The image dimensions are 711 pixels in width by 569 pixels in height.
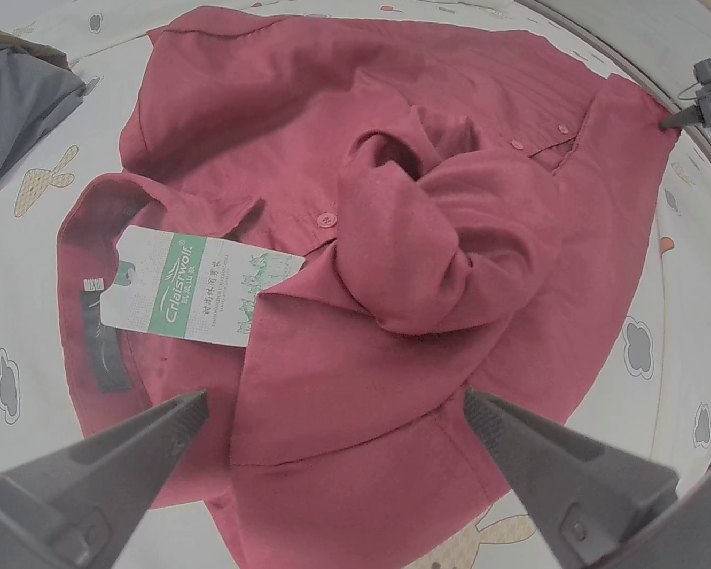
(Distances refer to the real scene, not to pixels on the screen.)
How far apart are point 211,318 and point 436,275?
90 mm

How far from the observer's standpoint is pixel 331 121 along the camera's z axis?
0.19 m

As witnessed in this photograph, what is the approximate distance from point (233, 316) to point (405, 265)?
7.5cm

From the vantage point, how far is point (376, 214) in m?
0.09

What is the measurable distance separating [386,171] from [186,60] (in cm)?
15.2

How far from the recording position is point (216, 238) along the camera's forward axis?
0.12 meters

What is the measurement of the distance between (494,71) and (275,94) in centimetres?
28.5

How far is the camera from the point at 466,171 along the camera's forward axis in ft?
0.36

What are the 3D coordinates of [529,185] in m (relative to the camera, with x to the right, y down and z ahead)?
(0.080, -0.044, 0.111)

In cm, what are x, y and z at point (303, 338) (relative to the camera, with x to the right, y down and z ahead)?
(-2.2, 2.3, 11.4)

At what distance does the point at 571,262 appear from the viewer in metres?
0.15

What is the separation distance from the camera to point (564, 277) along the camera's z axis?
0.490 feet

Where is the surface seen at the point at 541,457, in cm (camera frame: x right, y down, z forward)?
(4.4, 4.1, 5.3)

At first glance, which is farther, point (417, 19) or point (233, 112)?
point (417, 19)

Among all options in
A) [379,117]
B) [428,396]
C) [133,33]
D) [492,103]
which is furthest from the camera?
[133,33]

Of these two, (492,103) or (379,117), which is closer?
(379,117)

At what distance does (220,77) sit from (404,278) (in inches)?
6.44

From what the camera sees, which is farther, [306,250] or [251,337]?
[306,250]

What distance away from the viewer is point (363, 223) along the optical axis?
9.5 centimetres

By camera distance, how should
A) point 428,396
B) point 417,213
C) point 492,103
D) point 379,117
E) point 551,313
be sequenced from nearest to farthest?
1. point 417,213
2. point 428,396
3. point 551,313
4. point 379,117
5. point 492,103

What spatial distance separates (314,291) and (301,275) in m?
0.01

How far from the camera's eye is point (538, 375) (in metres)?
0.12

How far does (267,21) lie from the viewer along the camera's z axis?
6.09 inches
